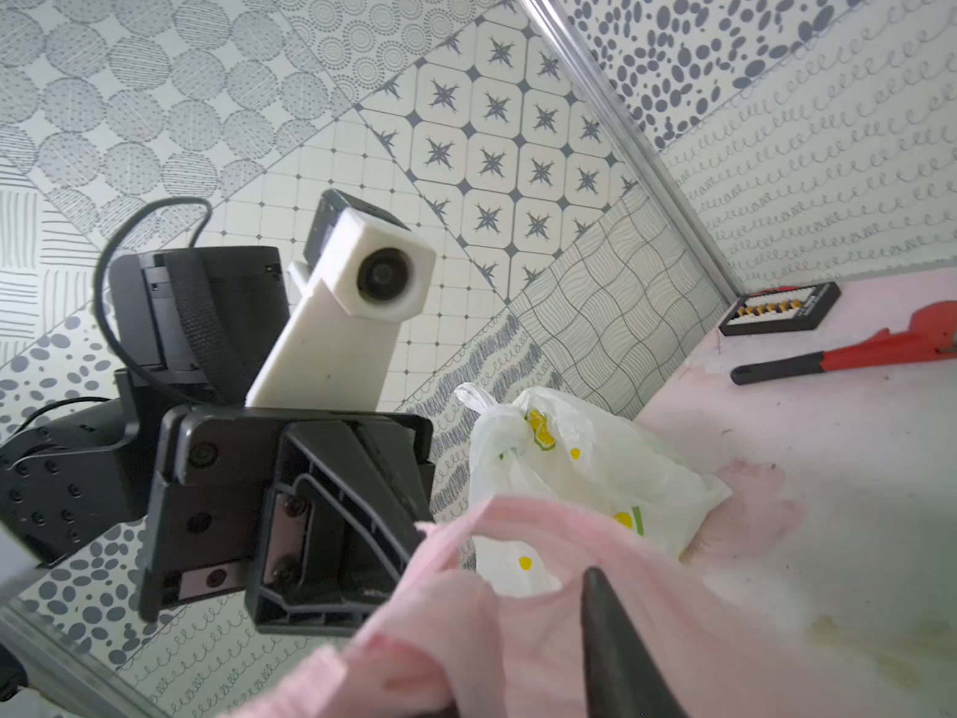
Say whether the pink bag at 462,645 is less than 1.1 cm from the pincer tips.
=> no
